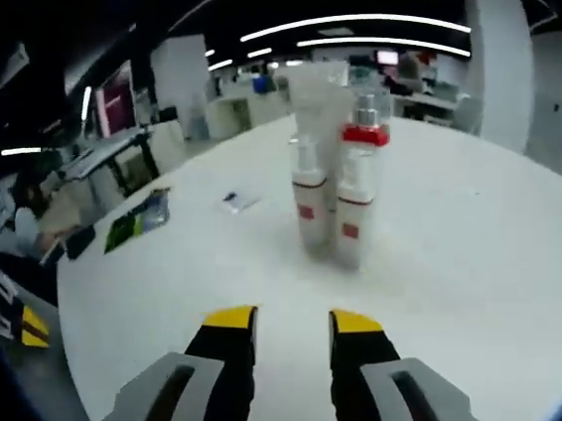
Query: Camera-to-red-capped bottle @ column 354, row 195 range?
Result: approx. 15.0 cm
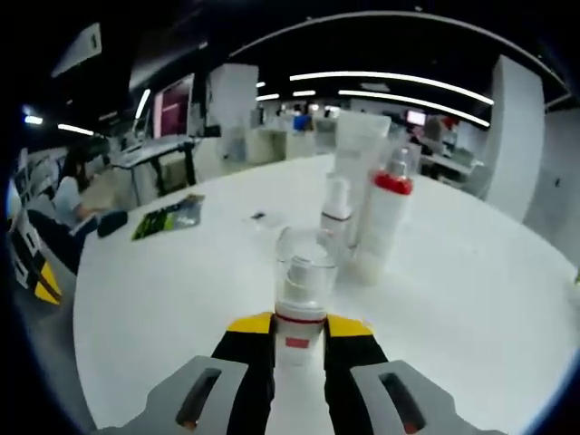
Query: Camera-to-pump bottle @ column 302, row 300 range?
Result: approx. 8.9 cm
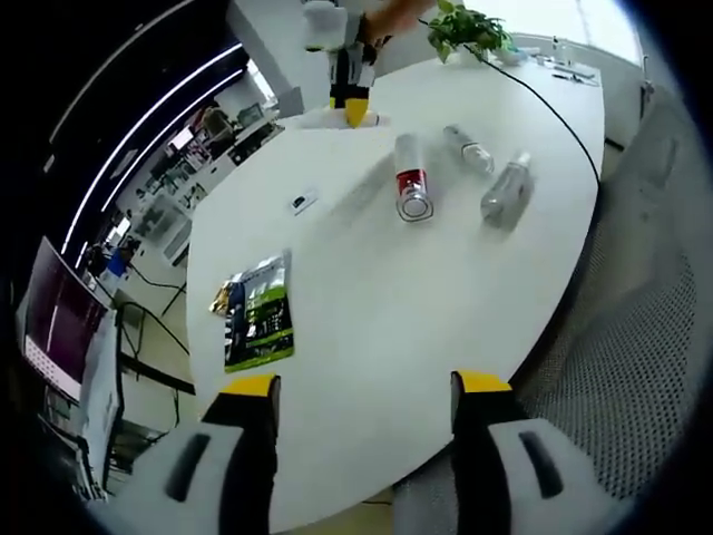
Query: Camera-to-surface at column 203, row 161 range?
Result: approx. 238.0 cm
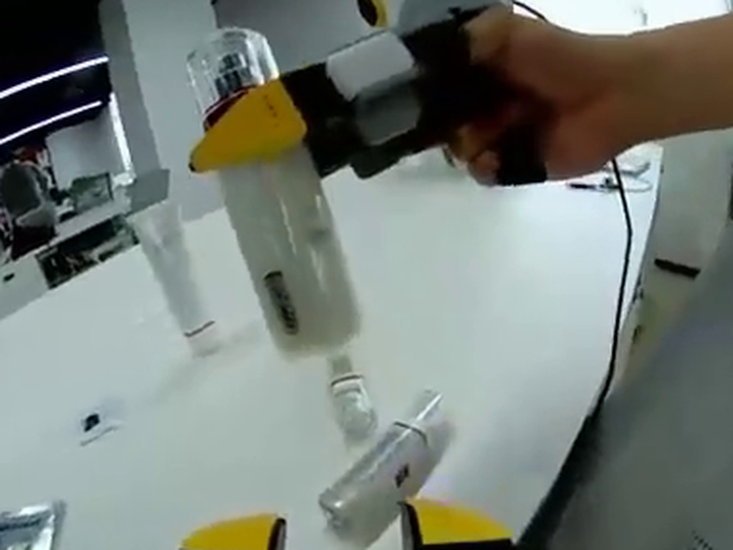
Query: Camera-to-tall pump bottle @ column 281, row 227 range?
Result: approx. 16.8 cm
